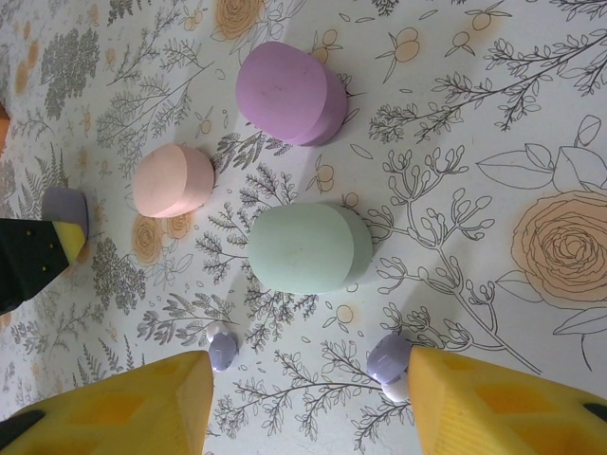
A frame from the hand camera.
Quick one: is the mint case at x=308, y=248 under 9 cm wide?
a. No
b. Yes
b.
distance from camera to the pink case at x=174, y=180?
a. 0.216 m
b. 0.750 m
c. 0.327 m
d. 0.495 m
a.
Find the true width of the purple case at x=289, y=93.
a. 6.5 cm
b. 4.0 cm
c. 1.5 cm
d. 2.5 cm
b.
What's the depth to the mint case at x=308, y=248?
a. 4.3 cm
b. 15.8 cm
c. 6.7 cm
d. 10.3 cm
b.
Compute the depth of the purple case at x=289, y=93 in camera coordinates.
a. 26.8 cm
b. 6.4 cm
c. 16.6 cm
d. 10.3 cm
c.
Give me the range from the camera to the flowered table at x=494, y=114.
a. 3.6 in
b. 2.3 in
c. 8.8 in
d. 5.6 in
d.
